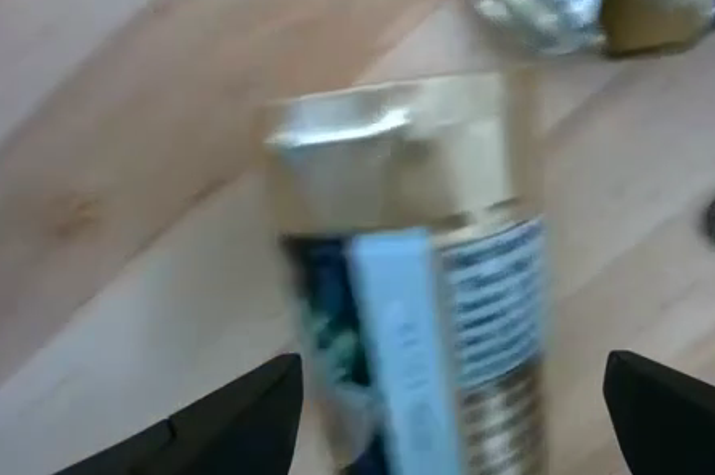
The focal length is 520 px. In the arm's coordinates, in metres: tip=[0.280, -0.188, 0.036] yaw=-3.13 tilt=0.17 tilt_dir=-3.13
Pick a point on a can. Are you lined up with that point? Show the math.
Can: pixel (420, 294)
Going straight down, the gripper lands at: (456, 372)
Error right in the image ≈ -0.010 m
Error up in the image ≈ 0.022 m
Image right, in the arm's axes = (cos(yaw), sin(yaw)) = (cos(-3.13), sin(-3.13)) = (-1.000, -0.012)
Image up, in the arm's axes = (-sin(yaw), cos(yaw)) = (0.012, -1.000)
Move = error right · image right + error up · image up = -0.010 · (-1.000, -0.012) + 0.022 · (0.012, -1.000) = (0.010, -0.022) m
New position = tip + move = (0.280, -0.188) + (0.010, -0.022) = (0.290, -0.210) m
Length of the move = √(0.010² + (-0.022)²) = 0.024 m
Lined up (within 0.02 m)? 0.024 ≥ 0.02, so no
